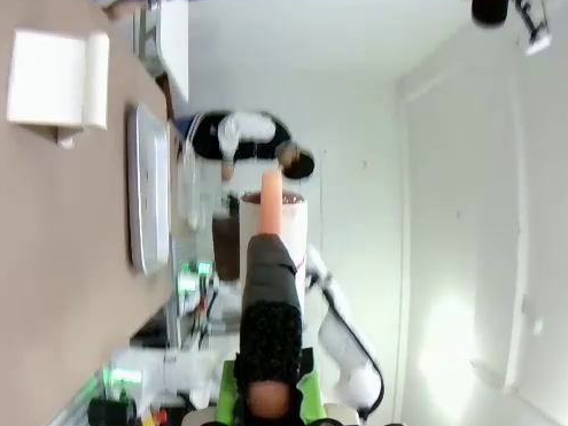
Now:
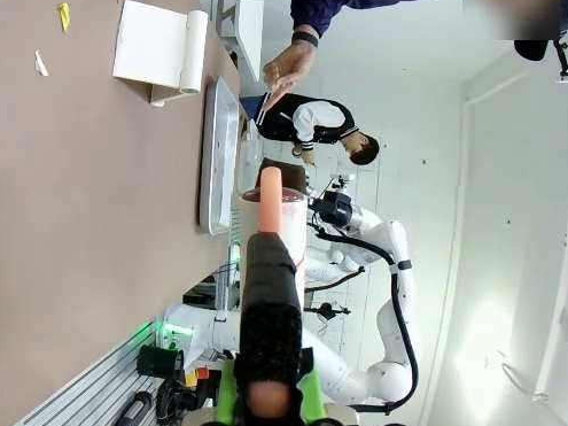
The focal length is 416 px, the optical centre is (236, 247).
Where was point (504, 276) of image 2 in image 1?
[459, 271]
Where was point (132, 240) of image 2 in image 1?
[52, 300]
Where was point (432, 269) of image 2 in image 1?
[383, 274]
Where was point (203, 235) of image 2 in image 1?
[138, 276]
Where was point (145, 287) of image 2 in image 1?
[75, 347]
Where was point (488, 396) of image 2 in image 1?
[458, 392]
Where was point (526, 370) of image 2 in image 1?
[493, 364]
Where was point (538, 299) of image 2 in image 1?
[497, 290]
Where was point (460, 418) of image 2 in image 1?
[433, 416]
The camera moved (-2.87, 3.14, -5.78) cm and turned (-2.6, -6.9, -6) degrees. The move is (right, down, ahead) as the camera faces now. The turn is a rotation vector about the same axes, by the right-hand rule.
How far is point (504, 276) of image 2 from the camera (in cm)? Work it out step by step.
In image 1: (459, 271)
Lens distortion: too large to triangulate
Depth by eye ≈ 258.9 cm
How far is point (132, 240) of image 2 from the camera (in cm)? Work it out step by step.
In image 1: (52, 300)
Lens distortion: too large to triangulate
Depth by eye ≈ 55.8 cm
